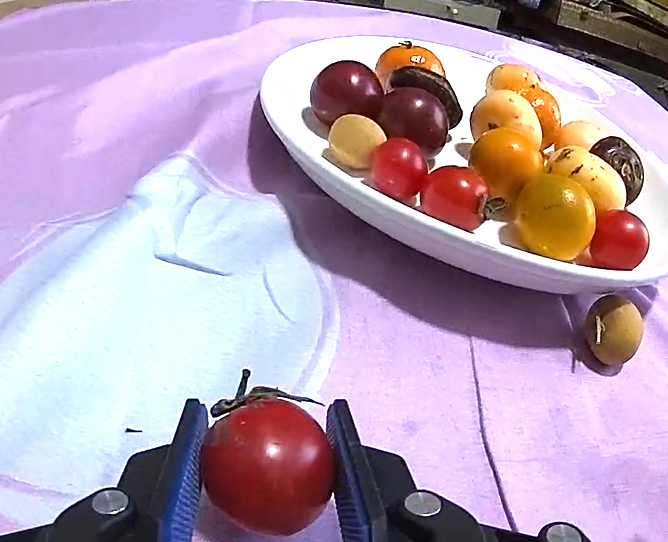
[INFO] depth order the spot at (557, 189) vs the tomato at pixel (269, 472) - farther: the spot at (557, 189)
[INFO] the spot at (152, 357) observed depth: 6 inches
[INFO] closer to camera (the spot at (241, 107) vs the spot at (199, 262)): the spot at (199, 262)
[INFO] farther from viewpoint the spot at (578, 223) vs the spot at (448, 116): the spot at (448, 116)
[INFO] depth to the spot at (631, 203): 10 inches
